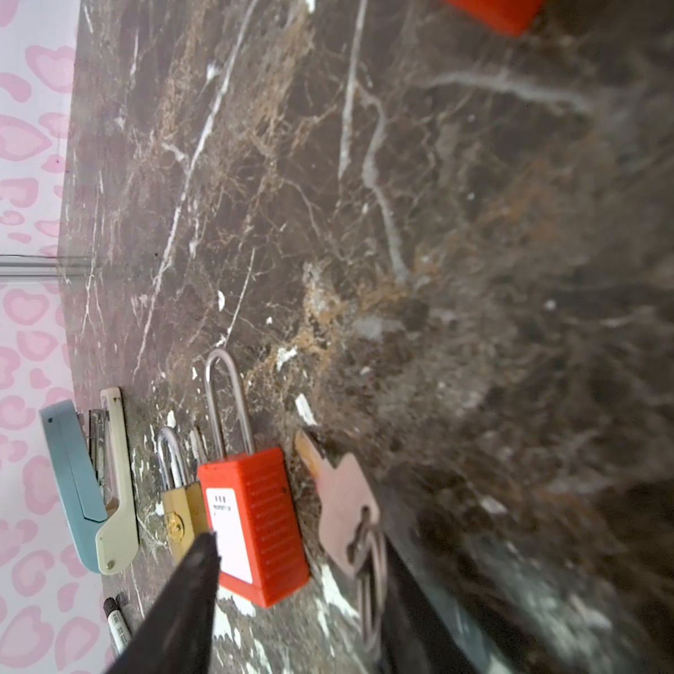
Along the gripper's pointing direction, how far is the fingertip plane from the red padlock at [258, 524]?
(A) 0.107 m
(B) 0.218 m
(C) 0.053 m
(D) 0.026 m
D
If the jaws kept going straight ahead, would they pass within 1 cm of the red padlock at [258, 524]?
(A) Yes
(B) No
B
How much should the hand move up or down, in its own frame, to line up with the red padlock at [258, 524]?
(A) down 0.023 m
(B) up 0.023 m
A
